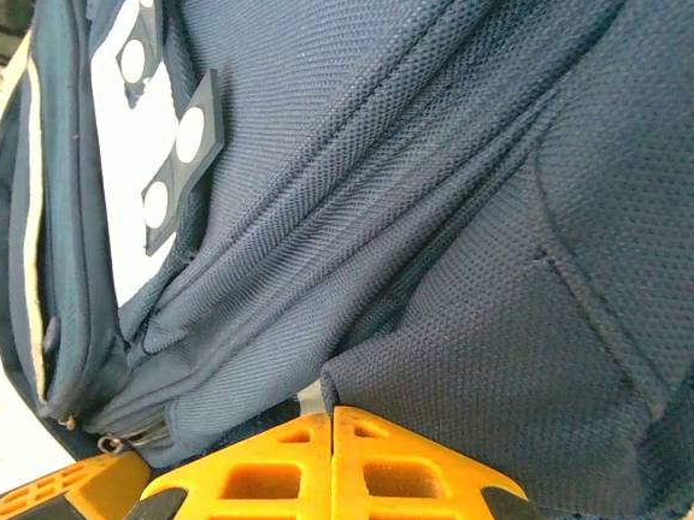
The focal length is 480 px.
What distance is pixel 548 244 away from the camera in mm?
66

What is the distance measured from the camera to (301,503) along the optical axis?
0.060m

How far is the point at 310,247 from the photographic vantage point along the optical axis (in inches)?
3.73

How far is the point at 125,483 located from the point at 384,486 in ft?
0.620

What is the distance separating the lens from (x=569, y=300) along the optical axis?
67mm

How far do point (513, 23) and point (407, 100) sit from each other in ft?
0.060

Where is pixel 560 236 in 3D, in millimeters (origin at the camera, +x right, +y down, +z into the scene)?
(29, -3, 65)

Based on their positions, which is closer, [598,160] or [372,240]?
[598,160]

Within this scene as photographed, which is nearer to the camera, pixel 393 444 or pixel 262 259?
pixel 393 444

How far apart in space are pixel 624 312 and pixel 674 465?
0.099 feet

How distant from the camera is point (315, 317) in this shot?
96 millimetres

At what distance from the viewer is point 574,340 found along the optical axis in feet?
0.229

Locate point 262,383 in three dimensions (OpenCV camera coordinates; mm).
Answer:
(-20, 29, 110)

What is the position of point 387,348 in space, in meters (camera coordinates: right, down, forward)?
(0.007, 0.016, 0.084)

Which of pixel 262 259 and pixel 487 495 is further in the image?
pixel 262 259

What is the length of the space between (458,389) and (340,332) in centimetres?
2.6

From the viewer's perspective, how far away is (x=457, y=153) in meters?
0.074

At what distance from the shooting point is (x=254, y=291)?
109mm

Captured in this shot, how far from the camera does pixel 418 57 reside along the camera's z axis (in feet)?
0.235

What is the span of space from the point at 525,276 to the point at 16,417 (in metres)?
0.698

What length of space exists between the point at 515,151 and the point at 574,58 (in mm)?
14
